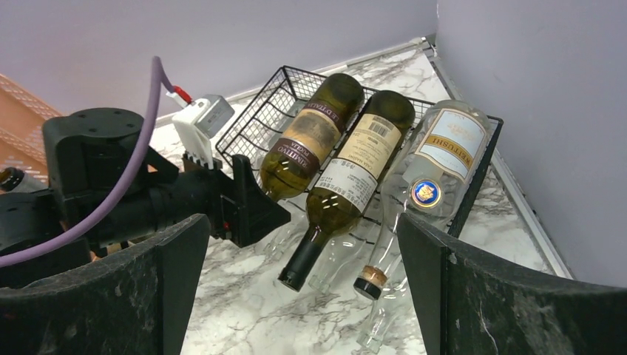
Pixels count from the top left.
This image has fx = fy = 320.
> Please tell me the depth of the spot at (518, 52) as seen from the camera. Use centimeters.
46.3 centimetres.
> Can you see whether the spot at (356, 130) or the spot at (135, 197) is farther from the camera?
The spot at (356, 130).
> Can you tell me which is farther away, the brown-label bottle seen at (314, 133) or the spot at (401, 207)?
The brown-label bottle seen at (314, 133).
> Kindly provide the distance between the spot at (518, 52) and the brown-label bottle seen at (314, 133). Use centimeters.
32.2 centimetres.
